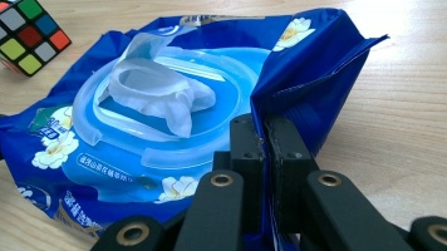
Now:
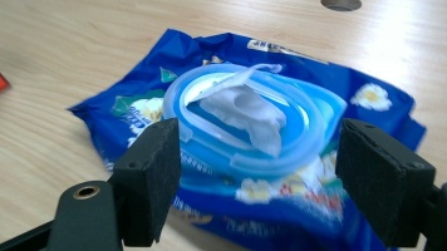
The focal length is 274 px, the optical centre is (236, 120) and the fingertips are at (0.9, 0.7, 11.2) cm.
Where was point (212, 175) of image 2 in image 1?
[130, 180]
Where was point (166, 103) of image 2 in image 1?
[75, 105]
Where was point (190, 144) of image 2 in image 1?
[100, 148]
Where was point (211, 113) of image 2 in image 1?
[127, 106]
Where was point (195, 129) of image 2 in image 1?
[107, 129]
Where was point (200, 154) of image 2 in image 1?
[112, 158]
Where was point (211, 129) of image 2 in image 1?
[125, 125]
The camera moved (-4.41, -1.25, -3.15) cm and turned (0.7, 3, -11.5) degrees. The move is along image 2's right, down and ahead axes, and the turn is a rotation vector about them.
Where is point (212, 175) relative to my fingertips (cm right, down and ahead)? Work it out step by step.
Match in image 1: (130, 180)
Lens distortion: small
Without the rotation = (130, 180) rotated by (-0.7, -3, 11.5) degrees = (102, 161)
Parallax in x = 102 - 212 = -110 px
Pixels from centre = 102 - 236 = -134 px
Depth = (focal length * move right - pixels from centre * move ahead) / parallax = (274 * (-4.41) - (-134) * (-3.15)) / (-110) = (-1208.34 - 422.1) / (-110) = -1630.44 / (-110) = 14.8 cm
Right of the camera = (x - centre x) * depth / focal length = (212 - 236) * 14.8 / 274 = -1.3 cm
Down from the camera = (y - centre y) * depth / focal length = (175 - 120) * 14.8 / 274 = 3.0 cm
From the fingertips = (right, down, depth) - fingertips = (-1.3, 3.0, 14.8) - (0.9, 0.7, 11.2) = (-2.2, 2.3, 3.6) cm
Would closing now pinch that exact spot? no
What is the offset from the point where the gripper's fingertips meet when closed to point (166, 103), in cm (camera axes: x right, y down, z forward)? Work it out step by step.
Match in image 1: (75, 105)
Lens distortion: small
Without the rotation = (75, 105) rotated by (-0.7, -3, 11.5) degrees = (62, 74)
Parallax in x = 62 - 166 = -104 px
Pixels from centre = 62 - 236 = -174 px
Depth = (focal length * move right - pixels from centre * move ahead) / parallax = (274 * (-4.41) - (-174) * (-3.15)) / (-104) = (-1208.34 - 548.1) / (-104) = -1756.44 / (-104) = 16.9 cm
Right of the camera = (x - centre x) * depth / focal length = (166 - 236) * 16.9 / 274 = -4.3 cm
Down from the camera = (y - centre y) * depth / focal length = (103 - 120) * 16.9 / 274 = -1.0 cm
From the fingertips = (right, down, depth) - fingertips = (-4.3, -1.0, 16.9) - (0.9, 0.7, 11.2) = (-5.2, -1.7, 5.7) cm
Would closing now pinch that exact spot? no
